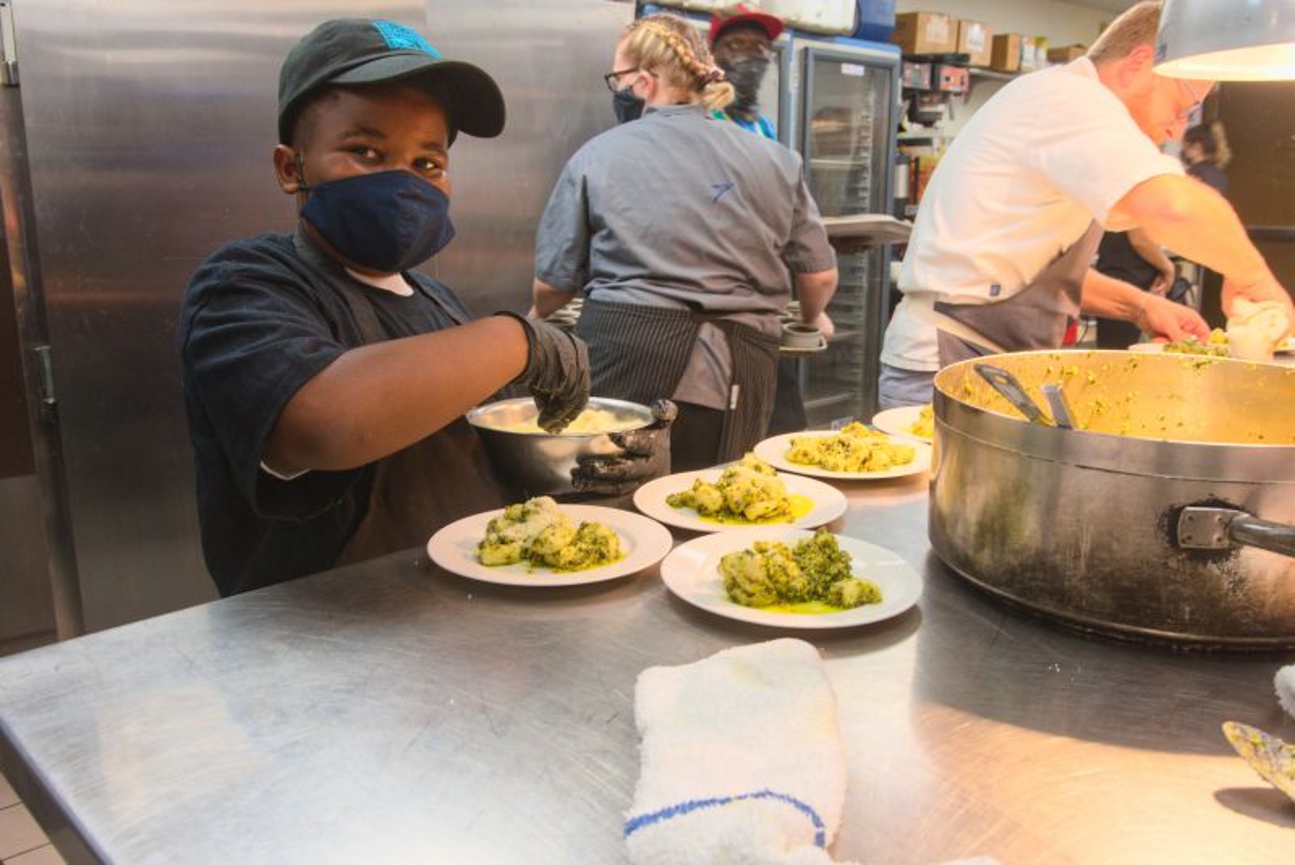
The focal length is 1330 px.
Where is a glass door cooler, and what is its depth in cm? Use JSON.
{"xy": [847, 187], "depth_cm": 477.4}
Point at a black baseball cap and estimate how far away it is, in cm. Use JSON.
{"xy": [381, 65], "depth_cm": 153.5}
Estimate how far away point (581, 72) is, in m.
3.248
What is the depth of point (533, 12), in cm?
310.9
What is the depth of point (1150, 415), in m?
1.523
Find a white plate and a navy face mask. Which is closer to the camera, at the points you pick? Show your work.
White plate: pixel (713, 596), depth ≈ 128.4 cm
Navy face mask: pixel (381, 219), depth ≈ 159.6 cm
Comparison: 128.4 < 159.6
Closer to the camera: white plate
